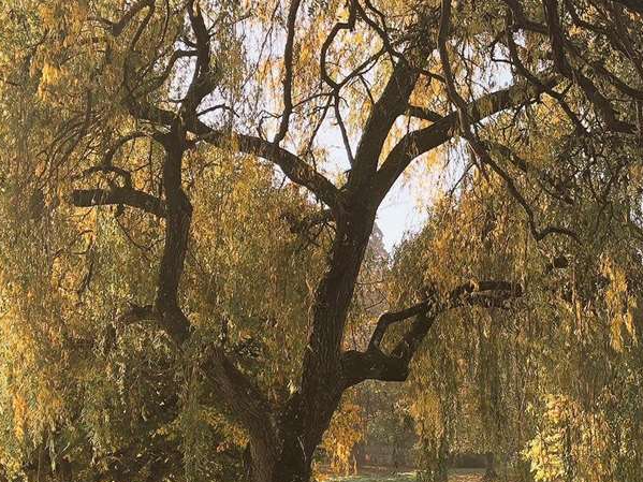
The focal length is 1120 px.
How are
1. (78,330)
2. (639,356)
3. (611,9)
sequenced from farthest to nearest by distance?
(78,330) → (639,356) → (611,9)

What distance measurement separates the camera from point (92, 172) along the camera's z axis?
9298mm

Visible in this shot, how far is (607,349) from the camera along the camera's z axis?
8.26 metres

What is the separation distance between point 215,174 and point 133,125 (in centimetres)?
107

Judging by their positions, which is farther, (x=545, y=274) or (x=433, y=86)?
(x=433, y=86)

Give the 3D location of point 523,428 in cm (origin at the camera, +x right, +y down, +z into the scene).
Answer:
(166, 155, 902)

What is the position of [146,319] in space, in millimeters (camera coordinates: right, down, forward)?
(-1547, 706, 10038)

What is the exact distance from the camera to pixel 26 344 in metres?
8.57

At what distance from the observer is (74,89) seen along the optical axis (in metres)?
8.94

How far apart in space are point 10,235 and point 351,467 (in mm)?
7466

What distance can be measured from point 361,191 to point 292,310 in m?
1.31

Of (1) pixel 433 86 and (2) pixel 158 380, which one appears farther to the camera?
(2) pixel 158 380

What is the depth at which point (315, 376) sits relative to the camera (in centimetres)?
1054

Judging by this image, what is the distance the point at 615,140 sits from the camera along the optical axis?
666cm

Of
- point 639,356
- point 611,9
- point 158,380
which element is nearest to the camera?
point 611,9

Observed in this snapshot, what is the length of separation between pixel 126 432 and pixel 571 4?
350 inches

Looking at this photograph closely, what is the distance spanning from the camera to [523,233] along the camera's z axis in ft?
28.3

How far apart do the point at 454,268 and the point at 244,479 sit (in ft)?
20.8

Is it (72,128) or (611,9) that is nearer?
(611,9)

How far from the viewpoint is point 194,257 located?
413 inches

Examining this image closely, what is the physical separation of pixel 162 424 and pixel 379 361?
14.7ft

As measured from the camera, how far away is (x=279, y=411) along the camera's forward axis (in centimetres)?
1111

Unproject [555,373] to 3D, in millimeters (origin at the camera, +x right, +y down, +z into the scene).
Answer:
(1885, 1060, 8830)
